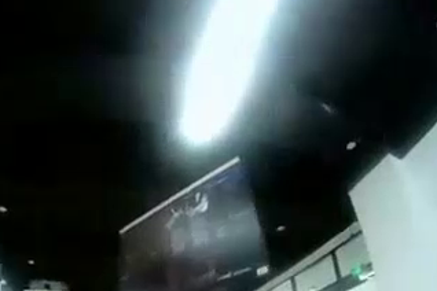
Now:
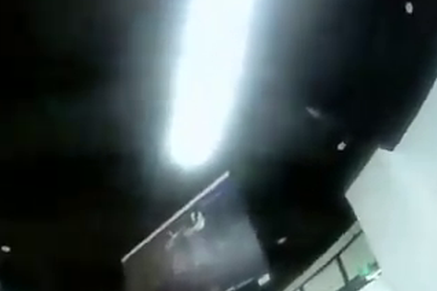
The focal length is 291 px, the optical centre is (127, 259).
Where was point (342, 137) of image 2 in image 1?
[353, 138]
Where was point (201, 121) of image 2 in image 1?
[214, 101]
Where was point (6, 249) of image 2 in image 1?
[2, 209]
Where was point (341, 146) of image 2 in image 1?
[350, 145]
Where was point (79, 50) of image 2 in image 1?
[97, 17]
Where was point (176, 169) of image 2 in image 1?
[184, 146]
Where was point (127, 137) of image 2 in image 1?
[136, 109]
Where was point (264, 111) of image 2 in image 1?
[278, 100]
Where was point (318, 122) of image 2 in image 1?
[331, 120]
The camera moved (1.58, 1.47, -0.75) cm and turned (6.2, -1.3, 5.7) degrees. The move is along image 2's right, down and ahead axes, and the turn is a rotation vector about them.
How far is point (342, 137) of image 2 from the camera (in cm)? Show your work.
Same point in image 1: (353, 138)
Lens distortion: too large to triangulate
Depth ≈ 203.9 cm
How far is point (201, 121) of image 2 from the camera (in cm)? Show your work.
Same point in image 1: (214, 101)
Lens distortion: too large to triangulate
Depth ≈ 175.7 cm
